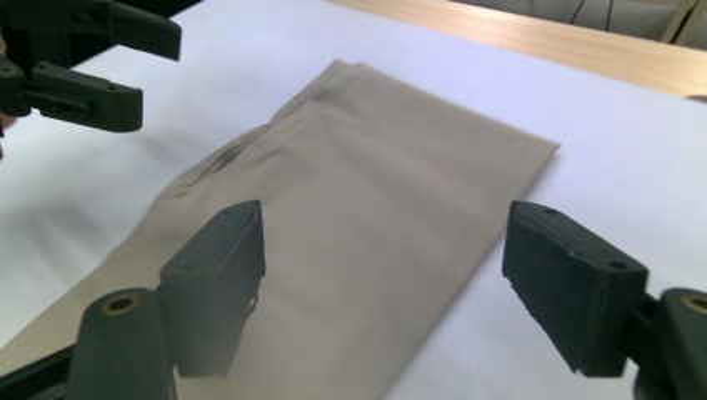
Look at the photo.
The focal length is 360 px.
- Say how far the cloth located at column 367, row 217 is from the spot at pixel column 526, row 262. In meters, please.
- About 0.138 meters apart.
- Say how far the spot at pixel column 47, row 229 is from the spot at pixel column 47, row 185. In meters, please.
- About 0.050 meters apart.
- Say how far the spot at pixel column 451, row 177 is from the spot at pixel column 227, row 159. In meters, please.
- About 0.161 meters apart.
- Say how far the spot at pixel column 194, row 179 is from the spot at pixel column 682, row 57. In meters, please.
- About 0.405 meters apart.
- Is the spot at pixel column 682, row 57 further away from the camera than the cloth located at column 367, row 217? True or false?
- true
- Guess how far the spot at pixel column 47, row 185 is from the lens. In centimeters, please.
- Around 28.0 centimeters.
